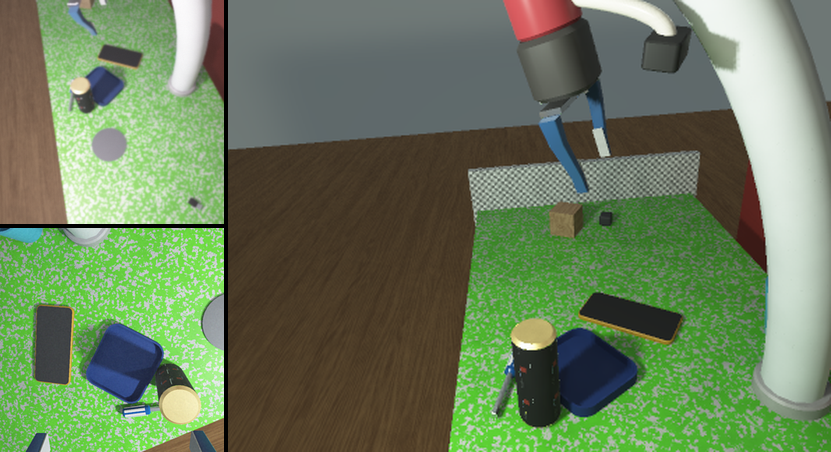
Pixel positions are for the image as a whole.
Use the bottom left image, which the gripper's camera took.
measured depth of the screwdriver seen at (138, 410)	41.7 cm
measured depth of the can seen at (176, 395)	28.6 cm
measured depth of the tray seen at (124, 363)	42.5 cm
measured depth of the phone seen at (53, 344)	43.7 cm
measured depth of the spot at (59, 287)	43.0 cm
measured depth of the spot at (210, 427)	124.8 cm
